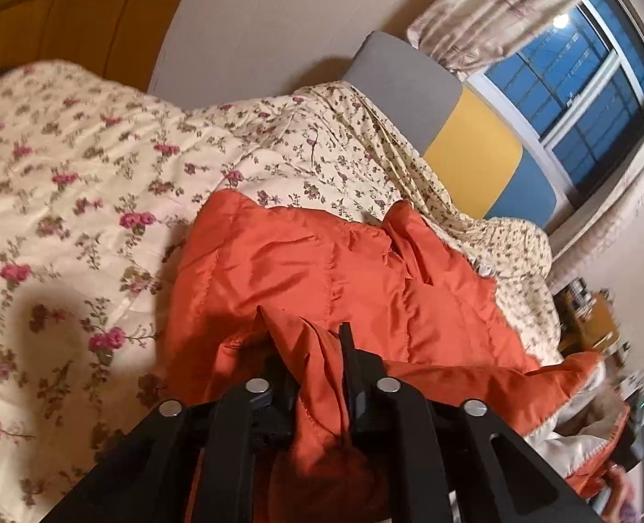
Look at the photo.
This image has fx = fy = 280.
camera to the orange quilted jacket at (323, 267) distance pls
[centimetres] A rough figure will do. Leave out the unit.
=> 19
